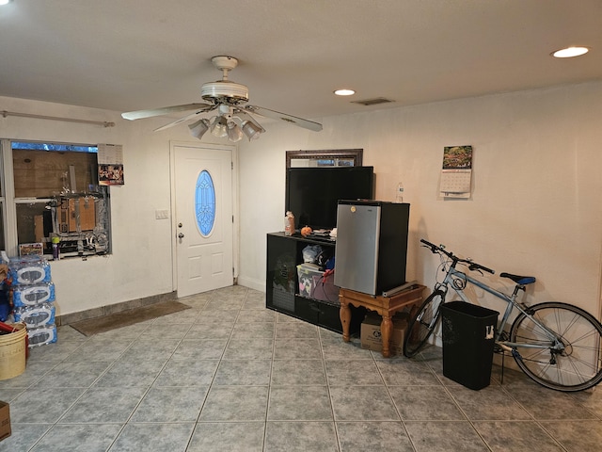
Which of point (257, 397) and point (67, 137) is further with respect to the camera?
point (67, 137)

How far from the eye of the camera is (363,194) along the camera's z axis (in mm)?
4082

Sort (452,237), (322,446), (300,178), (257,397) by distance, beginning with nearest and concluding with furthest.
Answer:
(322,446), (257,397), (452,237), (300,178)

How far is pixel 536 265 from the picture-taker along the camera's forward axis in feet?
10.4

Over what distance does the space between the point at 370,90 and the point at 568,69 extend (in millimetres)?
1385

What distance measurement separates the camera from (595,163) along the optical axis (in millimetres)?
2863

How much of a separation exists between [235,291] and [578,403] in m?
4.05

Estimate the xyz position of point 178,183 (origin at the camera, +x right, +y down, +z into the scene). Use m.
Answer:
(-1.62, -0.56, 5.10)

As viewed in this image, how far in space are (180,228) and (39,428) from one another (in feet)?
9.84

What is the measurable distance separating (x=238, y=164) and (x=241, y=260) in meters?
1.44

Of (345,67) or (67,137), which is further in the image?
(67,137)

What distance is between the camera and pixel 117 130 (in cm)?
449

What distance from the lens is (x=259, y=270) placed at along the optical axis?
5586 mm

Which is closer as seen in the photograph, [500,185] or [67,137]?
[500,185]

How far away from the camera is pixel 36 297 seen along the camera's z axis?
3682mm

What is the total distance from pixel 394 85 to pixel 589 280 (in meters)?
2.10

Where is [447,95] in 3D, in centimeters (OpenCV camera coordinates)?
(128, -114, 339)

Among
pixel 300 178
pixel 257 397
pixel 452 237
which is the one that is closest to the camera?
pixel 257 397

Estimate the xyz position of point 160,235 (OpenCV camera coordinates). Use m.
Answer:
(-1.81, 0.13, 4.98)

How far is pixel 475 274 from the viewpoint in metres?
3.50

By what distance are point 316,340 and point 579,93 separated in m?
3.05

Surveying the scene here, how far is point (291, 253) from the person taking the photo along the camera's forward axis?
452 centimetres

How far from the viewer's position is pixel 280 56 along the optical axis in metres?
2.40
